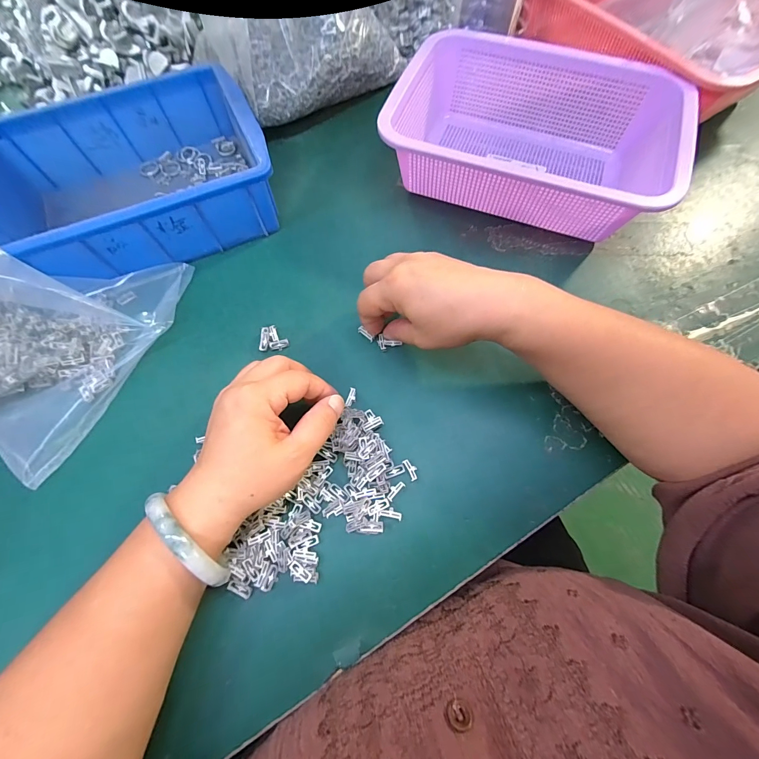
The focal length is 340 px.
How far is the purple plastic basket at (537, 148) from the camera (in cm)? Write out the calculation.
Endpoints: (383, 105), (692, 176)
Physical size ≈ 32.5 cm
Size in pixels = sqrt((692 - 383)^2 + (176 - 105)^2) = 317 px
Depth = focal length * physical size / size in pixels = 340 * 32.5 / 317 = 34.9 cm
